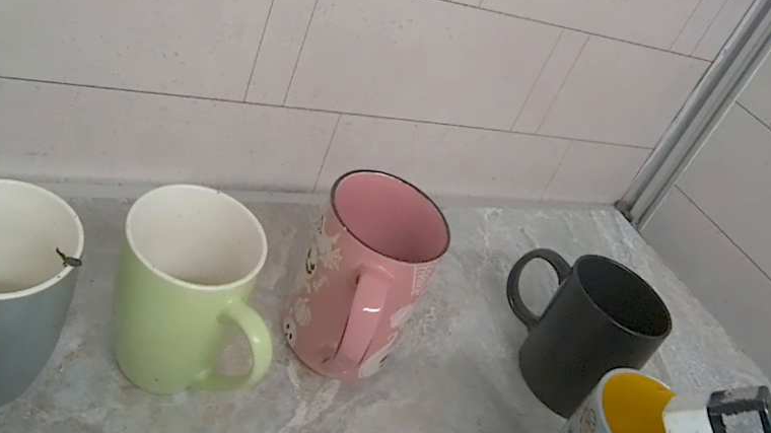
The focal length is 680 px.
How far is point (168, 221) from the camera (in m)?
0.426
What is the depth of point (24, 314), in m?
0.337
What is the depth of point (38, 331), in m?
0.353
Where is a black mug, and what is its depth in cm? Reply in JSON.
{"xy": [590, 335], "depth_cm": 50.9}
